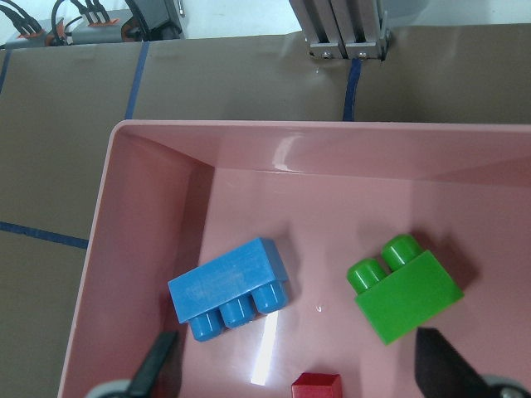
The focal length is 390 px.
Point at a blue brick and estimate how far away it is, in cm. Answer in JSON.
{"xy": [211, 296], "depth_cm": 31.9}
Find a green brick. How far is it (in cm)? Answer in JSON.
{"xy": [399, 300], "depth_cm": 26.6}
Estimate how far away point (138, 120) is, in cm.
29.2
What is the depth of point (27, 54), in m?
0.522
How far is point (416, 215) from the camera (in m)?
0.304
